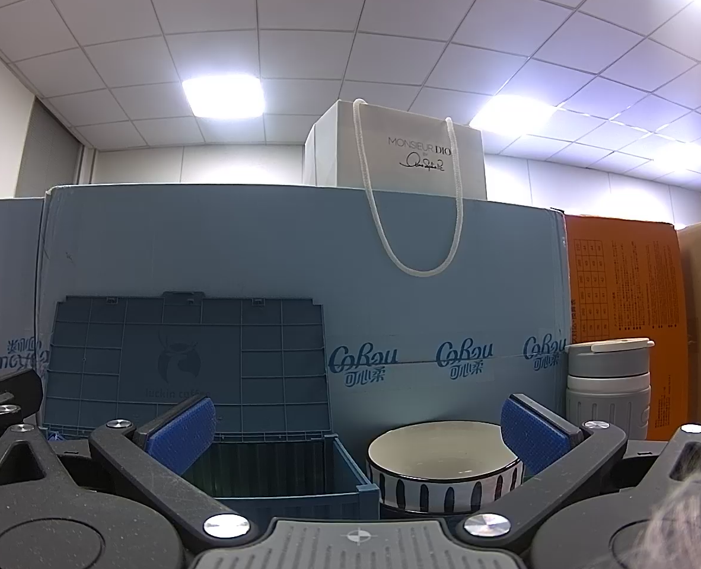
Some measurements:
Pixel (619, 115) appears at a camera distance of 3.12 m.
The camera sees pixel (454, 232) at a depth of 0.36 m.
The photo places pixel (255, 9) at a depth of 2.11 m.
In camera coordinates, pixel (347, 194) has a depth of 0.34 m.
